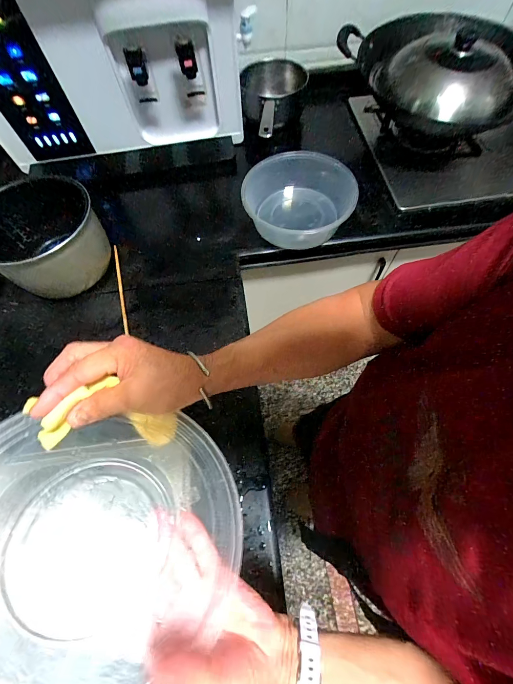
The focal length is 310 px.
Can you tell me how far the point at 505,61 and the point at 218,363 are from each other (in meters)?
0.85

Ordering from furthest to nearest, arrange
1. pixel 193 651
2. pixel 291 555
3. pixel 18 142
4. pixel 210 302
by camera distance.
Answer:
pixel 291 555, pixel 18 142, pixel 210 302, pixel 193 651

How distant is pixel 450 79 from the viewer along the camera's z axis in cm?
60.6

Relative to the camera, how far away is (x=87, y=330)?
61.4 cm

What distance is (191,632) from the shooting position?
0.25m

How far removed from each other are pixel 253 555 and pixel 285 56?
114.5cm

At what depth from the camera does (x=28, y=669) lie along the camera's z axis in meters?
0.20

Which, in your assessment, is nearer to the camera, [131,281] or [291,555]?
[131,281]

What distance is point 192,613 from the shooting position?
0.26 m

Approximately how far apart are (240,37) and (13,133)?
0.55 metres

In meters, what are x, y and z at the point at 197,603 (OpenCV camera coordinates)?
(-0.050, 0.222, 0.261)

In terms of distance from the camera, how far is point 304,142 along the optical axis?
0.90 m

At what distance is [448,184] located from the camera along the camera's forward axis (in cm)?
75.2

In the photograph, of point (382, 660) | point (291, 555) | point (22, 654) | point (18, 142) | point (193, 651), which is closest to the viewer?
point (22, 654)

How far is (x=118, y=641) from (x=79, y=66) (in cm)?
91.5

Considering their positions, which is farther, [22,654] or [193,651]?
[193,651]

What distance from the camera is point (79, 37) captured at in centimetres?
57.1

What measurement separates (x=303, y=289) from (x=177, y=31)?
0.58 m

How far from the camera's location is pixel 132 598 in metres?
0.25

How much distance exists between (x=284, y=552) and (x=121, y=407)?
1.09 meters

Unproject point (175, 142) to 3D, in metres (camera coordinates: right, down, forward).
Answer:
(-0.207, -0.508, 0.782)

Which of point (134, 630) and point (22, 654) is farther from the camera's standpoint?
point (134, 630)

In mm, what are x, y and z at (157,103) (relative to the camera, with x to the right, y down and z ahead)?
(-221, -533, 686)
